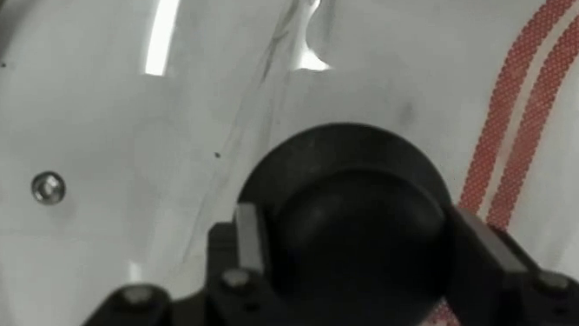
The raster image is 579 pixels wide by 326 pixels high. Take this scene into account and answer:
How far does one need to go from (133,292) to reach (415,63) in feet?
0.455

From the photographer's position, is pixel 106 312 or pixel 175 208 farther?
pixel 175 208

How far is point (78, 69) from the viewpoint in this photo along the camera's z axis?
0.711 feet

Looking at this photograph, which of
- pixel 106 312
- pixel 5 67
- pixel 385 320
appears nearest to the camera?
pixel 106 312

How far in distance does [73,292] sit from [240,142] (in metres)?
0.080

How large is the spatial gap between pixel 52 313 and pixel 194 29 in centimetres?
11.1

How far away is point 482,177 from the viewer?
0.749 feet

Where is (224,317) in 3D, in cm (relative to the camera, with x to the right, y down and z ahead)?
(-1.2, 2.8, 11.3)

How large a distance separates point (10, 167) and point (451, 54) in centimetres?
15.5

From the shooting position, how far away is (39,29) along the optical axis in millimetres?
212

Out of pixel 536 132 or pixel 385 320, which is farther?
pixel 536 132

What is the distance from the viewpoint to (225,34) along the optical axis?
0.223 meters

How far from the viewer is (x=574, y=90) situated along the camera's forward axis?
0.784 ft

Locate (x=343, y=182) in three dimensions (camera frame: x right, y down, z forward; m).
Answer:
(0.012, 0.005, 0.151)

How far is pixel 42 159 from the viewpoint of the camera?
8.43 inches

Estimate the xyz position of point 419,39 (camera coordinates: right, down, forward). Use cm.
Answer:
(4.3, -4.1, 21.9)

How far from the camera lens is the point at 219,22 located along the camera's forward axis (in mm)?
223

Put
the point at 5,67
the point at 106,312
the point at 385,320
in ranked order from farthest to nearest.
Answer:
the point at 5,67 > the point at 385,320 > the point at 106,312

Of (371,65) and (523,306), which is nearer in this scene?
(523,306)

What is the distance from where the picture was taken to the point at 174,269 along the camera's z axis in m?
0.225

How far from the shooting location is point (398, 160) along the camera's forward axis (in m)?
0.162

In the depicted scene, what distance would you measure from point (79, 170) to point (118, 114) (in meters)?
0.024

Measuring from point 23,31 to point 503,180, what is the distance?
17.3 centimetres
